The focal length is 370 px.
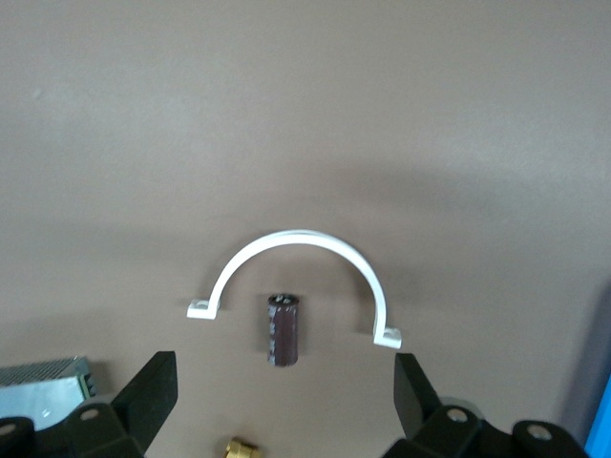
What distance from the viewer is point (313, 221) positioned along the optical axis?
1.112ft

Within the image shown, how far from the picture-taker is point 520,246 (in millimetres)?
349

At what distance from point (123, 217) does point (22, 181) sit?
91mm

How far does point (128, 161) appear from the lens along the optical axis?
323mm

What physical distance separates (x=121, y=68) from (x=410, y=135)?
251mm

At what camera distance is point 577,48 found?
1.025 feet

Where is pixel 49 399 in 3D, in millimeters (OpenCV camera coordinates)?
(-234, 150, 331)

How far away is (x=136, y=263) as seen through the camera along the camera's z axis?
1.126 ft

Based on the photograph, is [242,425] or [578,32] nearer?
[578,32]

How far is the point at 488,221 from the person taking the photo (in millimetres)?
343

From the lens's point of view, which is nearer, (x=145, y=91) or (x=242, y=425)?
(x=145, y=91)

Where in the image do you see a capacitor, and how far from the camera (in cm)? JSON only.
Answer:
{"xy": [284, 329], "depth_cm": 33.4}

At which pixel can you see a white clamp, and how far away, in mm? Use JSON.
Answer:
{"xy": [291, 239], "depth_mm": 318}

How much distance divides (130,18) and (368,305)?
324 mm

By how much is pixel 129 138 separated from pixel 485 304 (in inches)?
14.37

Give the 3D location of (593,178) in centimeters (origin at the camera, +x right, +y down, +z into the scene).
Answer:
(26.2, -5.0, 33.7)

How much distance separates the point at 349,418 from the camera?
1.263 feet

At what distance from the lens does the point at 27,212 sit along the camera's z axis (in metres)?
0.330

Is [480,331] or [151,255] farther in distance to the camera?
[480,331]
